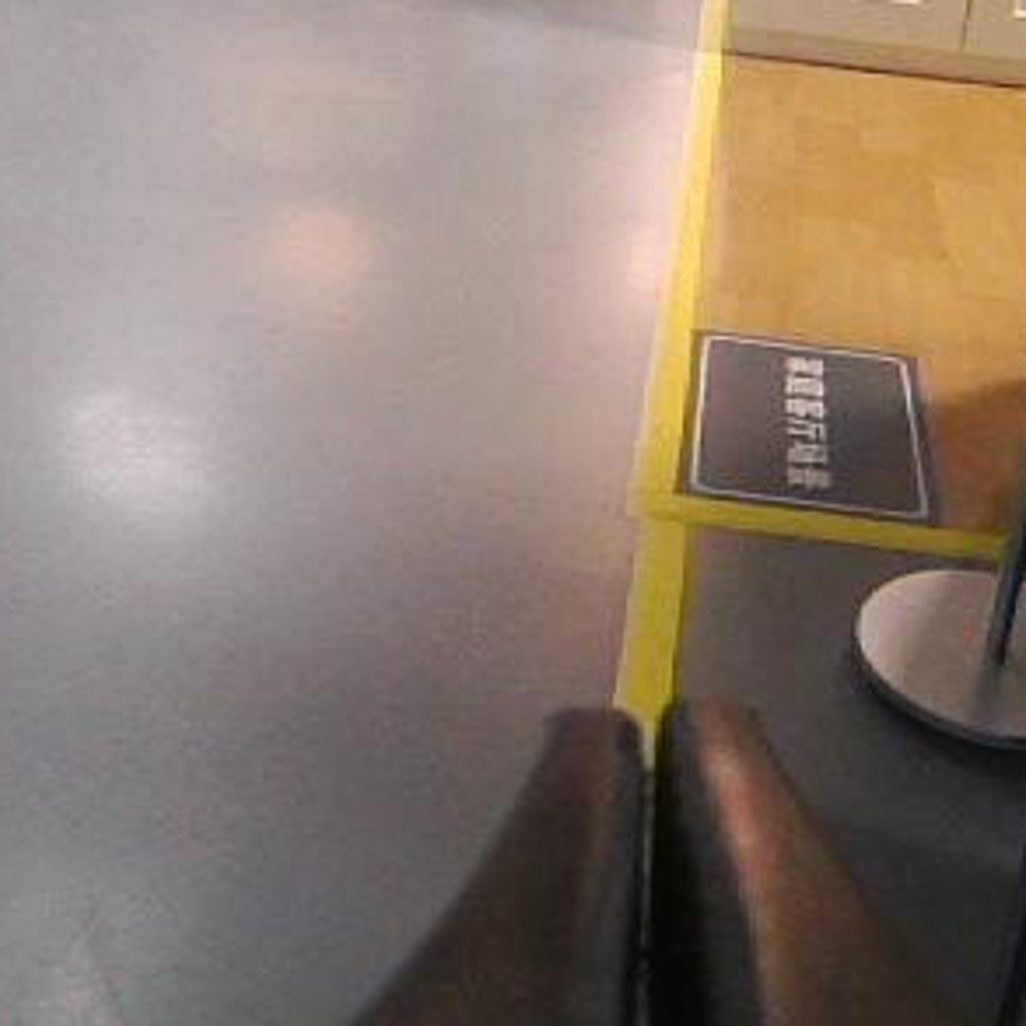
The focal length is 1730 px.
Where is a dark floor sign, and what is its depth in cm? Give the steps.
Location: (803, 425)
Endpoints: (693, 412), (925, 440)
Size in the image = sqrt((925 - 693)**2 + (440 - 412)**2) = 234 px
True size ~ 28.7 cm
Distance from the camera = focal length * true size / size in the image = 1730 * 28.7 / 234 = 212.2 cm
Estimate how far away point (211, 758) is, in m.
1.493
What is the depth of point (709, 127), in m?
3.119
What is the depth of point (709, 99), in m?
3.269
